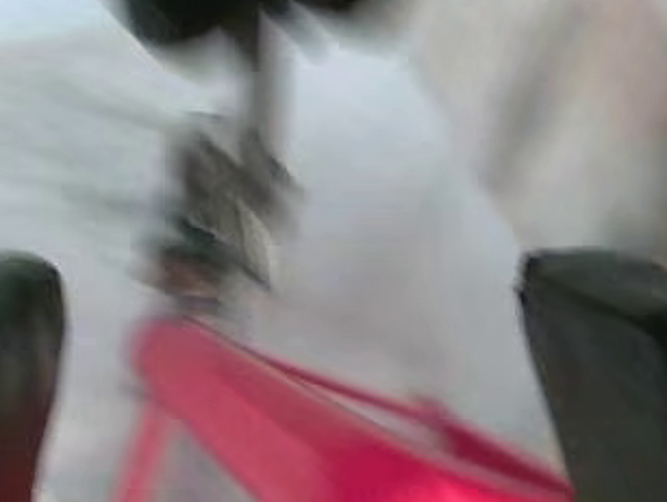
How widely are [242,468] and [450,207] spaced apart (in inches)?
19.09

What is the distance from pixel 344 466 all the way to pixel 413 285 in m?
0.492

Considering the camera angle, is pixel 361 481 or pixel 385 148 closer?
pixel 361 481

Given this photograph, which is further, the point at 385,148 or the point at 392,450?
the point at 385,148

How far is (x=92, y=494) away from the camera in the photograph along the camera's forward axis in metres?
0.745

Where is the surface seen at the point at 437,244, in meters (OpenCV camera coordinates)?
(0.103, -0.006, 0.896)

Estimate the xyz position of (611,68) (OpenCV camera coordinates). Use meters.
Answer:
(0.300, -0.198, 0.973)

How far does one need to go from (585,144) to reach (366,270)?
0.945 feet

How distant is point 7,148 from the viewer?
2.411 feet

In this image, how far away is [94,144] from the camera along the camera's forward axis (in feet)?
2.503

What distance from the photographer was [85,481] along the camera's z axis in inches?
29.25

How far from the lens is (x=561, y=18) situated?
3.123 feet

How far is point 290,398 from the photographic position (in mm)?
506

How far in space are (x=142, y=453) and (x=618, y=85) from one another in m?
0.647

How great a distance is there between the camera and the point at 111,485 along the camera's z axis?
0.750 metres

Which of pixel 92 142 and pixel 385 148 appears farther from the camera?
pixel 385 148

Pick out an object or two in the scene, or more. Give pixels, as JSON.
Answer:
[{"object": "dangling metal keys", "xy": [216, 209]}]

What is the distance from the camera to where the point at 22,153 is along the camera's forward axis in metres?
0.740
